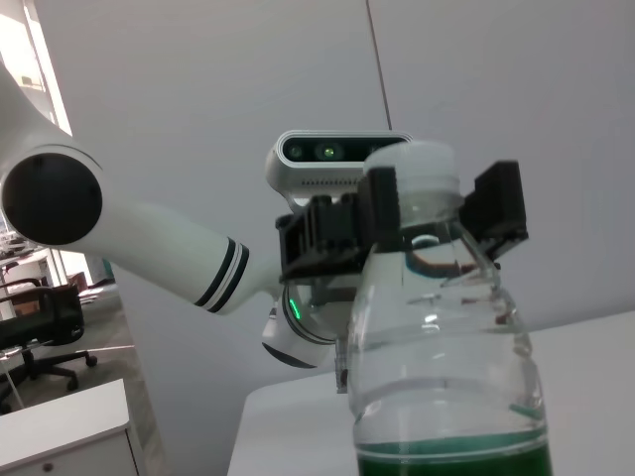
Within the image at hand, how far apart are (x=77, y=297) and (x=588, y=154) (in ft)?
10.481

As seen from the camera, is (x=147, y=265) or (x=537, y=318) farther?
(x=537, y=318)

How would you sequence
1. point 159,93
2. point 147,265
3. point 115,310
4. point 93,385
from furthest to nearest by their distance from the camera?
point 115,310 > point 93,385 > point 159,93 > point 147,265

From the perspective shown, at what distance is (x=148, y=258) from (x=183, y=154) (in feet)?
1.160

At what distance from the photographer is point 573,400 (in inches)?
24.26

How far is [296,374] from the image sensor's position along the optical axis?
0.814 meters

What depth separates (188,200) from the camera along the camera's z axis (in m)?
0.775

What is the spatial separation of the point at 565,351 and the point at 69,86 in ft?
2.243

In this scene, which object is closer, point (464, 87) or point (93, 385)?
point (464, 87)

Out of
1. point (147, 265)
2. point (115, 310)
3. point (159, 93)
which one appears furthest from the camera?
point (115, 310)

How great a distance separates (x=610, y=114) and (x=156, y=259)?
2.046 feet

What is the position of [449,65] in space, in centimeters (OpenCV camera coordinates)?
(15.8, -21.8, 76.1)

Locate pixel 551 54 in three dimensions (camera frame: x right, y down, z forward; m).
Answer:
(0.286, -0.233, 0.763)

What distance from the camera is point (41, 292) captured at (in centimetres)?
331.1

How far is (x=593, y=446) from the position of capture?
530 millimetres

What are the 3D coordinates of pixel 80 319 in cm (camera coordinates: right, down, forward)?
(-135.8, 45.2, 338.1)

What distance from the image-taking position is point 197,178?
0.771 m

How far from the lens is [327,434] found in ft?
2.117

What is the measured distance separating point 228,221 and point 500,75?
1.292 feet

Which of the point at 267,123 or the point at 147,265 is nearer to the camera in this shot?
the point at 147,265

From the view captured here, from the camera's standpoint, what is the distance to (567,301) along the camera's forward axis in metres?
0.825

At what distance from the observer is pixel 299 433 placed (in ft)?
2.168

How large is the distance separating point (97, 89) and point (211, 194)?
0.186 metres
